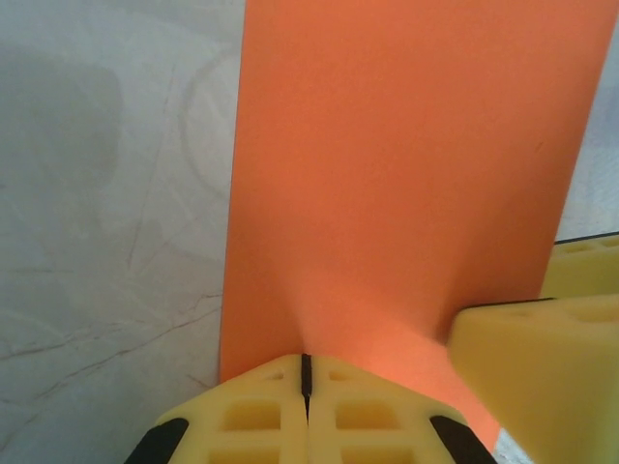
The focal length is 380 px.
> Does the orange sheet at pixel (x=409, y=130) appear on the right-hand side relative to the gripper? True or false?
true
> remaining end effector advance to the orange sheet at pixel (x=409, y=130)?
Approx. 2.0 cm.
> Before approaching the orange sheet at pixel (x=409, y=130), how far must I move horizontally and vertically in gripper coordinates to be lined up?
Right: 2.3 cm, then up: 5.5 cm.
